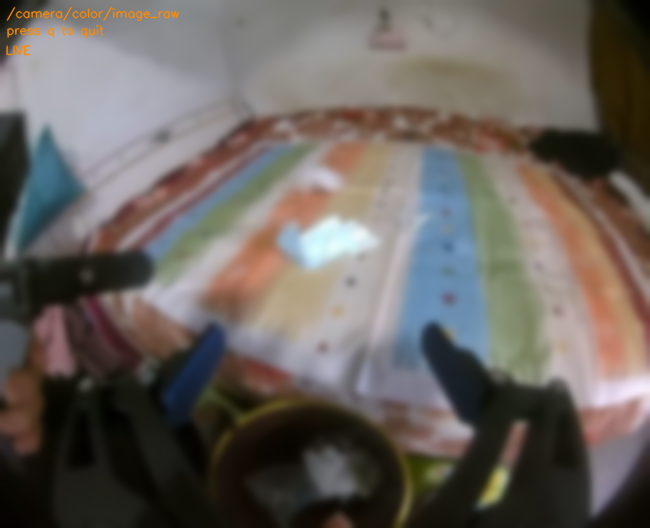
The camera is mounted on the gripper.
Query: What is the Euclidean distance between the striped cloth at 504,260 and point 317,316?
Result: 330 mm
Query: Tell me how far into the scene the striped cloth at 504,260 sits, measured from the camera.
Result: 348 mm
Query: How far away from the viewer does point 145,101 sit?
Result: 783 mm
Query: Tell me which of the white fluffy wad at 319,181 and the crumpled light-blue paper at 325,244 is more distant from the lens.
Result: the white fluffy wad
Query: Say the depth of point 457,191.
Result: 527 mm
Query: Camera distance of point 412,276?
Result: 352 mm
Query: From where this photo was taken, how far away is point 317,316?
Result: 322 mm
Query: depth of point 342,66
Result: 997 mm
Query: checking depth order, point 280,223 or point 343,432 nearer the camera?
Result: point 343,432
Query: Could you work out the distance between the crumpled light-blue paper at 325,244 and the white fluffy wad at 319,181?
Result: 231 mm
